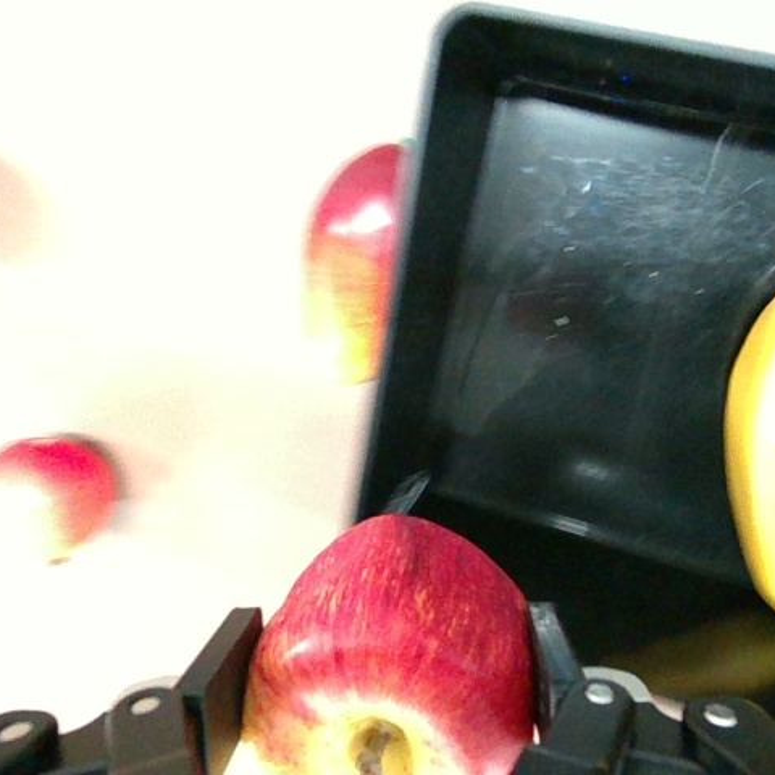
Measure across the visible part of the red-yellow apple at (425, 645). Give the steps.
Actual span ≈ 6.0 cm
Edges: (259, 645), (530, 645)
Span in the image = 530 - 259 = 271 px
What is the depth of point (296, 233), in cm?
33.5
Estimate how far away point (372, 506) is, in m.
0.276
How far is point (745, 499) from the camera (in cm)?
30.3
